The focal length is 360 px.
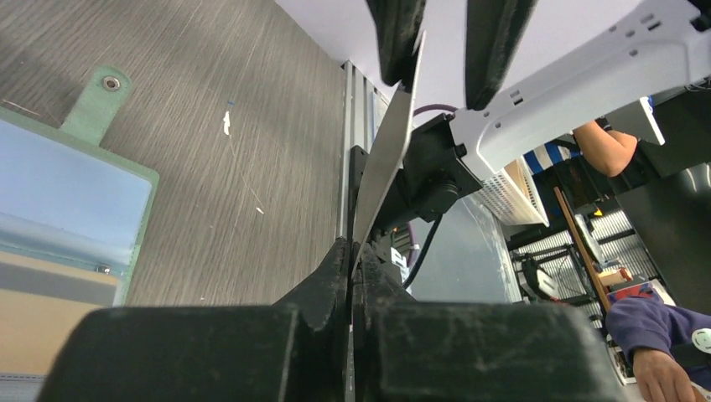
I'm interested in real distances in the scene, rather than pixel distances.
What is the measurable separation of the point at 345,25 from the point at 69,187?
19.46 inches

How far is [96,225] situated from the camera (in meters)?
0.21

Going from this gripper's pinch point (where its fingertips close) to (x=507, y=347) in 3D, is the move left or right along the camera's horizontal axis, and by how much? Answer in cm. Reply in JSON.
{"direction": "right", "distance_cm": 1.6}

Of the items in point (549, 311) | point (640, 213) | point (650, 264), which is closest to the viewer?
point (549, 311)

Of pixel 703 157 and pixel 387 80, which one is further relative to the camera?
pixel 703 157

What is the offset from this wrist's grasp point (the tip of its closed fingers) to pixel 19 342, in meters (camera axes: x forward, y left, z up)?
(0.008, 0.145, -0.043)

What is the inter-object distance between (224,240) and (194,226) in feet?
0.08

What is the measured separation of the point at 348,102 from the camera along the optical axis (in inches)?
22.07

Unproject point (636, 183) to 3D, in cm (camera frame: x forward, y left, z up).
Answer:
(313.2, -245.9, 17.2)

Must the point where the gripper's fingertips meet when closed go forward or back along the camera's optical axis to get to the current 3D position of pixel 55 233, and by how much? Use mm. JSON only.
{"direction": "forward", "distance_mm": 42}

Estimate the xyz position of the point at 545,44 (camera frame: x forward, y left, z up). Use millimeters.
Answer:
(605, -320, 268)

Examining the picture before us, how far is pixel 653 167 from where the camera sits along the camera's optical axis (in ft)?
10.16

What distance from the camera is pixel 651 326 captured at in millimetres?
862

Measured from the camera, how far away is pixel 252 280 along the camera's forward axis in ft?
0.94

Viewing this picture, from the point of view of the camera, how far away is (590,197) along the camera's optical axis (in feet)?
10.15

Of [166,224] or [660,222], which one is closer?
[166,224]

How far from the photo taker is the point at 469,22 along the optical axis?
124mm

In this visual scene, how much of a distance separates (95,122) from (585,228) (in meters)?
3.27

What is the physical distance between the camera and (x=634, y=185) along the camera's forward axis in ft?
10.30

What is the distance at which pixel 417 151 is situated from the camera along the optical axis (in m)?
0.38

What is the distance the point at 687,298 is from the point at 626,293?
0.61 metres

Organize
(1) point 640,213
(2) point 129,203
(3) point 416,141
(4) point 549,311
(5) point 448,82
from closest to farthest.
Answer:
1. (4) point 549,311
2. (2) point 129,203
3. (3) point 416,141
4. (5) point 448,82
5. (1) point 640,213

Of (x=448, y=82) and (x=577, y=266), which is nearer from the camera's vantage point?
(x=448, y=82)

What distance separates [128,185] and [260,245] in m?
0.11

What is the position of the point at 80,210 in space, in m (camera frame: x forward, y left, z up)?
(0.206, 0.157, -0.004)

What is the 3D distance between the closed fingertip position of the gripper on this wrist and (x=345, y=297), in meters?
0.06

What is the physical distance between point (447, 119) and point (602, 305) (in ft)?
8.92
